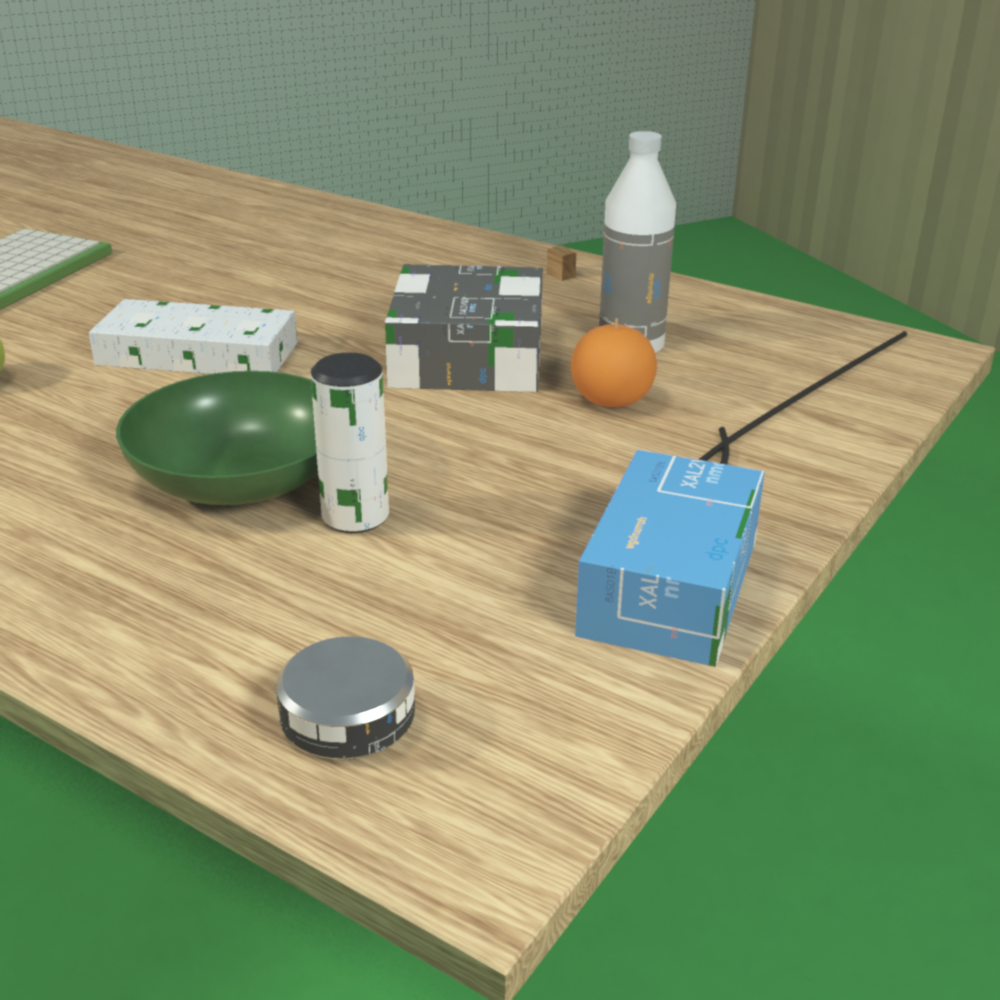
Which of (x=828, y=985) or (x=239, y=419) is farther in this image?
(x=828, y=985)

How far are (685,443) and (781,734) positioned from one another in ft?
3.616

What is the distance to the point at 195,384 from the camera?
1.086m

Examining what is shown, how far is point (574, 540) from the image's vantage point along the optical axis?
96.7 cm

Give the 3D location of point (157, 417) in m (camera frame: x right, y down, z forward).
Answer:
(-0.292, -0.070, 1.063)

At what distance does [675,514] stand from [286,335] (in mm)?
521

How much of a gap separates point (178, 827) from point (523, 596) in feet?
3.861

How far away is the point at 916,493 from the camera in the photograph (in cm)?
273.1

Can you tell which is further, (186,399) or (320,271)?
(320,271)

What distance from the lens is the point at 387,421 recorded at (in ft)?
3.715

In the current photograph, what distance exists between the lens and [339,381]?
2.961 ft

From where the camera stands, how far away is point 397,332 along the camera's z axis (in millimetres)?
1159

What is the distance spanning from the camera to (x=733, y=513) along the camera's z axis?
2.889 feet

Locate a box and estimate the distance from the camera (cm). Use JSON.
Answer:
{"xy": [669, 557], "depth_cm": 83.3}

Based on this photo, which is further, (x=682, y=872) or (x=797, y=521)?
(x=682, y=872)

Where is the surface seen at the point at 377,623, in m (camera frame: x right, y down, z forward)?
(-0.086, 0.087, 0.875)

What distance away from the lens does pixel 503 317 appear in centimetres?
116.4

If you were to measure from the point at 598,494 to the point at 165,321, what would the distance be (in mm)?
491
